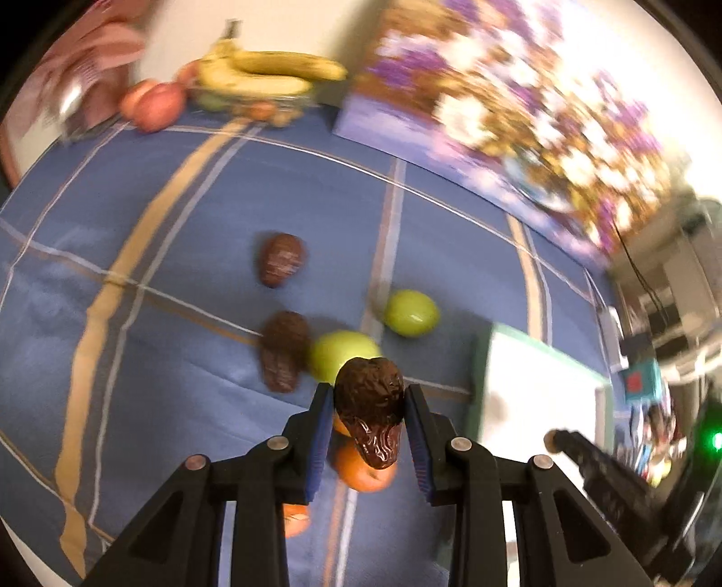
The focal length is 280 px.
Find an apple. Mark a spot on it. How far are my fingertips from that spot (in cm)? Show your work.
Where the fingertips would meet: at (364, 389), depth: about 13.1 cm
Apple: at (412, 312), depth: about 21.4 cm
Ahead = object depth - fingertip depth = 21.4 - 13.1 = 8.3 cm
Right of the fingertips: about 3.7 cm
Down from the fingertips: about -3.8 cm
Total distance = sqrt(ahead^2 + right^2 + down^2) = sqrt(8.3^2 + 3.7^2 + (-3.8)^2) = 9.8 cm
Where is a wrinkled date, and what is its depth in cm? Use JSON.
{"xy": [282, 258], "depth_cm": 20.1}
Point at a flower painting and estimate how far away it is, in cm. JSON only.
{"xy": [482, 92], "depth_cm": 24.3}
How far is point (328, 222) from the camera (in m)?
0.25
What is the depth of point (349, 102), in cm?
28.0
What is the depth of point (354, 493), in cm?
17.5
